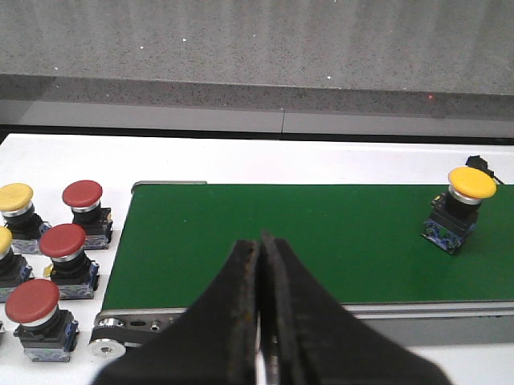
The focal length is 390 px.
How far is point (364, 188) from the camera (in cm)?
44.0
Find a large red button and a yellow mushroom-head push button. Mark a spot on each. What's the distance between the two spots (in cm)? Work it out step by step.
Large red button: pixel (83, 192), depth ≈ 40.2 cm
Yellow mushroom-head push button: pixel (26, 224), depth ≈ 40.7 cm
Offset across the image ≈ 6.9 cm
Depth offset = 40.7 - 40.2 = 0.5 cm
Distance = sqrt(offset across the image^2 + depth offset^2) = sqrt(6.9^2 + 0.5^2) = 6.9 cm
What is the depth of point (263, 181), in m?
0.549
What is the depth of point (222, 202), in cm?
41.2
